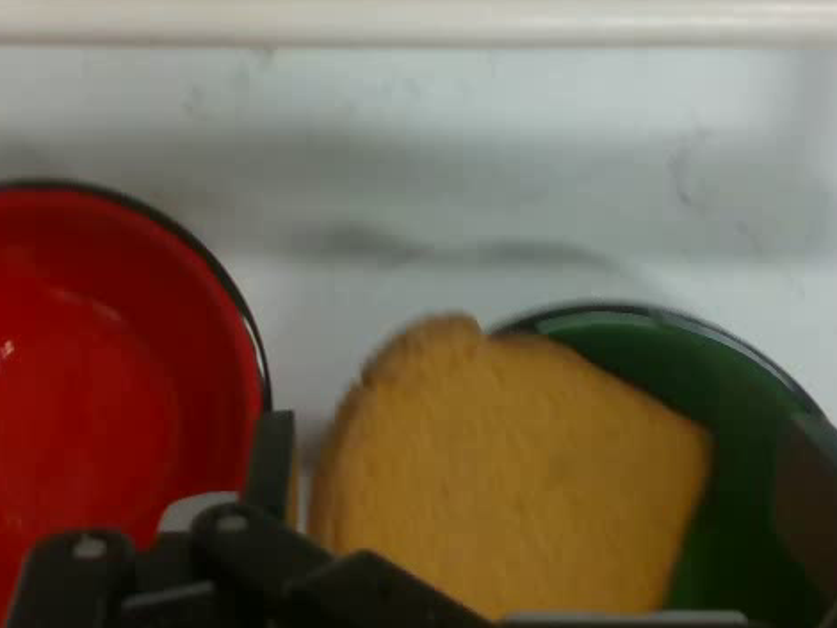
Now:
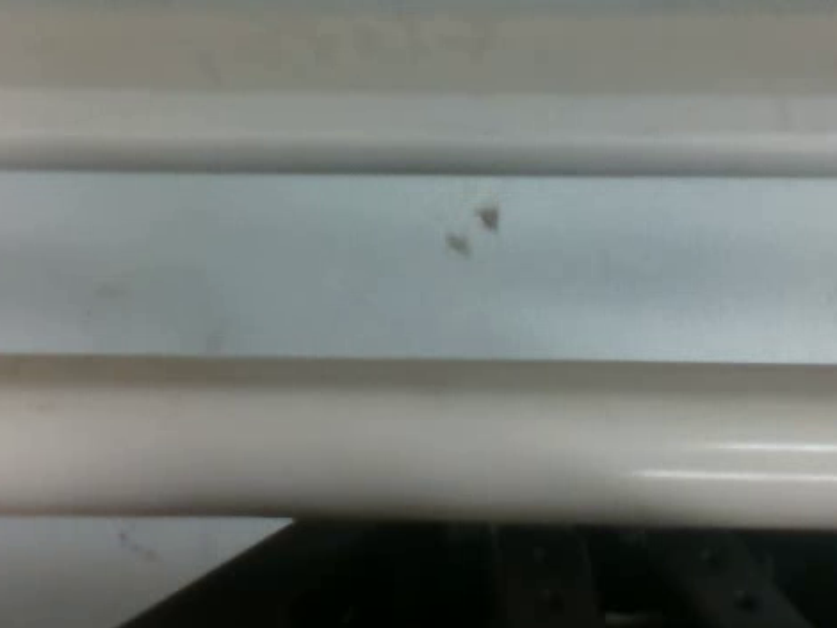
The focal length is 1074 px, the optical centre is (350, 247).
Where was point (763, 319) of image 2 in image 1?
out of view
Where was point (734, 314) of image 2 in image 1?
out of view
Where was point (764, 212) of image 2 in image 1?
out of view
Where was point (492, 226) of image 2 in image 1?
out of view
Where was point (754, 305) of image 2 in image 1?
out of view
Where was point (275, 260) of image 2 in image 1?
out of view
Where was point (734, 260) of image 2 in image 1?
out of view
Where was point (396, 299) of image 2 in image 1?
out of view
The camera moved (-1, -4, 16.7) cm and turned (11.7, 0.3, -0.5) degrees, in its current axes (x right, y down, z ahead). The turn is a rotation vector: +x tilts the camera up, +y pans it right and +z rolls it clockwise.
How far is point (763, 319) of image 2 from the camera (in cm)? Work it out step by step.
Same point in image 1: out of view, so can't triangulate
Depth by eye ~ 28.8 cm
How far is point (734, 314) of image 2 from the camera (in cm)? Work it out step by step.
Same point in image 1: out of view, so can't triangulate
Depth by eye ~ 28.9 cm
